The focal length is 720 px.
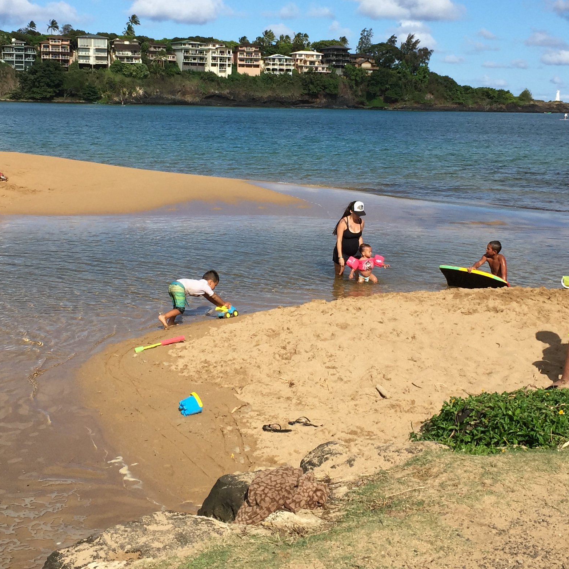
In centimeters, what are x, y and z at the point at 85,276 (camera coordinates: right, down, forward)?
(-359, -15, 1314)

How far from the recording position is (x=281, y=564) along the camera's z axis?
4.35 metres

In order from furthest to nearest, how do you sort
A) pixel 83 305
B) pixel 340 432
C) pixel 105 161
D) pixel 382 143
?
pixel 382 143, pixel 105 161, pixel 83 305, pixel 340 432

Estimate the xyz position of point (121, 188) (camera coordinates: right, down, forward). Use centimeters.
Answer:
(-549, -324, 2423)

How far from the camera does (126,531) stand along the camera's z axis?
4.87 metres

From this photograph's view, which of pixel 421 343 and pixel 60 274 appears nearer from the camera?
pixel 421 343

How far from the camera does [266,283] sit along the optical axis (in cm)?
1337

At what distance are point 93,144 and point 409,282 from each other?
1518 inches

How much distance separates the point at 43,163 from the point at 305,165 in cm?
1599

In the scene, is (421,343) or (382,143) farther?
(382,143)

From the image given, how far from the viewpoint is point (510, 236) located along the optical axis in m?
19.3

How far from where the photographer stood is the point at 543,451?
5.81 metres

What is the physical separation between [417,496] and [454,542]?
65 centimetres

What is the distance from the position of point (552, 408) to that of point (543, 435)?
52 centimetres

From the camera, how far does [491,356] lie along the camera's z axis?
8.51 metres

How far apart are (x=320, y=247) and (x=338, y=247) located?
245cm

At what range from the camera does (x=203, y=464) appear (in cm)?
693

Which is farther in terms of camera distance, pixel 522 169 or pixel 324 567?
pixel 522 169

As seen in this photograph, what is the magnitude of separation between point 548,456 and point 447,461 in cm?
77

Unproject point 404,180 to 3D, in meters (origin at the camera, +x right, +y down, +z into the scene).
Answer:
(5.79, -5.06, 34.50)

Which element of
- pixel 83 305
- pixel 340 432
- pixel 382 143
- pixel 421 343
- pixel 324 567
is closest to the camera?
pixel 324 567

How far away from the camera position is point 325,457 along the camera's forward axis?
6184 mm

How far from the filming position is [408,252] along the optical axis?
16.7 metres
